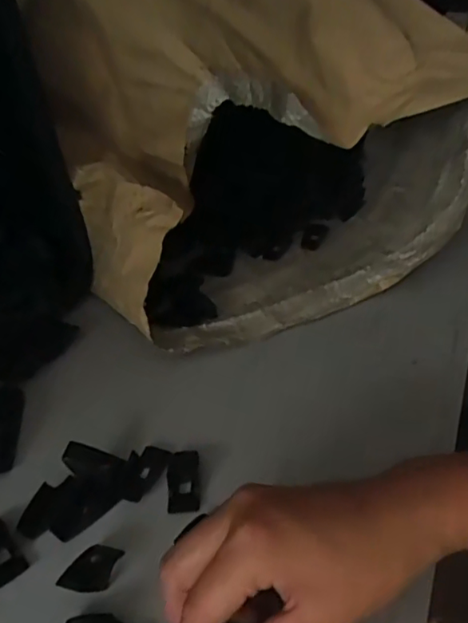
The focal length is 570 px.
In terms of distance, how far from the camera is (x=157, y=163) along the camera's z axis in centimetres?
48.4

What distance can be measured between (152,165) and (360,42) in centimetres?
20.0

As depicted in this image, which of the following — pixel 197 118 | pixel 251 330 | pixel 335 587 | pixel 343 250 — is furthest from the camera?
pixel 343 250

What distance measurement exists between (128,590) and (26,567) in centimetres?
6.0

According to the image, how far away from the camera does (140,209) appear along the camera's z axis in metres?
0.43

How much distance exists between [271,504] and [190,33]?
0.31 metres

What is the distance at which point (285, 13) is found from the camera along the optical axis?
46.5 cm

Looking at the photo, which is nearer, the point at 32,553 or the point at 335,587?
the point at 335,587

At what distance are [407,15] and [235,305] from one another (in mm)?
279

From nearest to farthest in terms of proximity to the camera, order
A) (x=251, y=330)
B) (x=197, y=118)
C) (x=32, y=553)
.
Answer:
(x=32, y=553)
(x=197, y=118)
(x=251, y=330)

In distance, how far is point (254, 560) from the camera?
0.23 metres

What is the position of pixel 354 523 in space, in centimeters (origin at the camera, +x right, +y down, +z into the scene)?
(5.0, 8.8, 23.5)

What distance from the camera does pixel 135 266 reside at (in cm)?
41.6

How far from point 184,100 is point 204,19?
0.06m

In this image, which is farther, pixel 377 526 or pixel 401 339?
pixel 401 339

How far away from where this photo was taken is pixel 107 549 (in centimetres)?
31.5

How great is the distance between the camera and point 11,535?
33.1cm

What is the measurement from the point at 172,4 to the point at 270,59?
8.2 cm

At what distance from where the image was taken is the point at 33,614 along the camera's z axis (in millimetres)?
295

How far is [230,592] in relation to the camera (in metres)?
0.23

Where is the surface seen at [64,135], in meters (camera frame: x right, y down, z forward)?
(-0.149, -0.155, 0.506)

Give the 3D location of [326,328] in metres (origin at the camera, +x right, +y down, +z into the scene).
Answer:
(0.072, 0.013, 0.444)

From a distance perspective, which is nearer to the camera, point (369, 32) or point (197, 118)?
point (197, 118)
